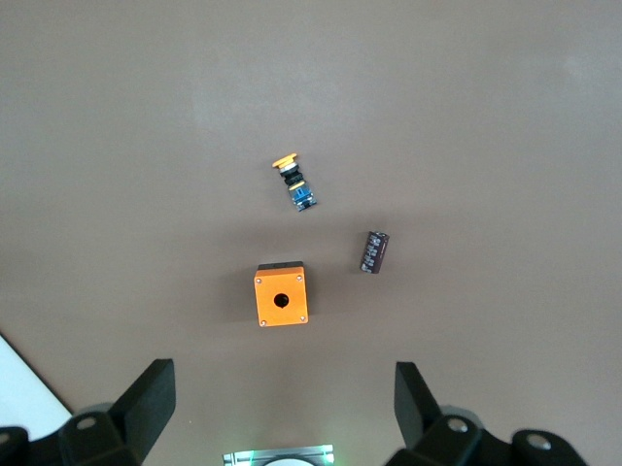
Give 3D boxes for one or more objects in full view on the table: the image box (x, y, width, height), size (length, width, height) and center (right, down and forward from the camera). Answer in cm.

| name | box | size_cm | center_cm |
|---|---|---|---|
| orange square box | [255, 261, 53, 66] | [8.1, 7.1, 6.2] | [-4.4, 8.8, 57.3] |

